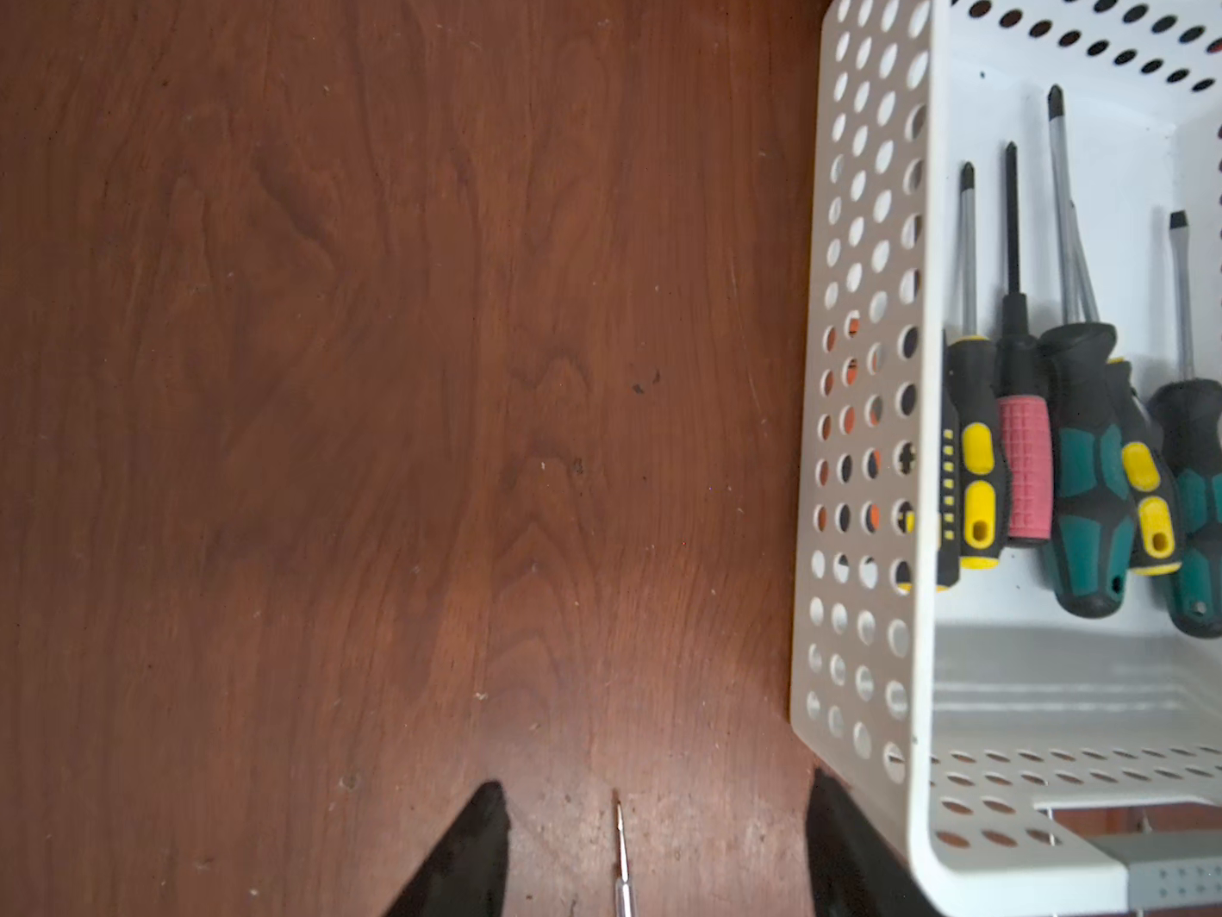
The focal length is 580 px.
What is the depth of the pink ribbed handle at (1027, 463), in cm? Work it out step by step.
True span ≈ 5.3 cm
Opposite edges: (1022, 396), (1034, 540)
Apparent span = sqrt((1034 - 1022)^2 + (540 - 396)^2) = 144 px
Distance = focal length * true span / apparent span = 580 * 5.3 / 144 = 21.3 cm
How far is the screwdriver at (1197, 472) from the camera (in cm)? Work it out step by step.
True span ≈ 17.4 cm
Opposite edges: (1171, 217), (1215, 637)
Apparent span = sqrt((1215 - 1171)^2 + (637 - 217)^2) = 422 px
Distance = focal length * true span / apparent span = 580 * 17.4 / 422 = 23.9 cm
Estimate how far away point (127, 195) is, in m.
0.181
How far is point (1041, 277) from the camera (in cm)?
25.5
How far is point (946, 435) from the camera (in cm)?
21.4
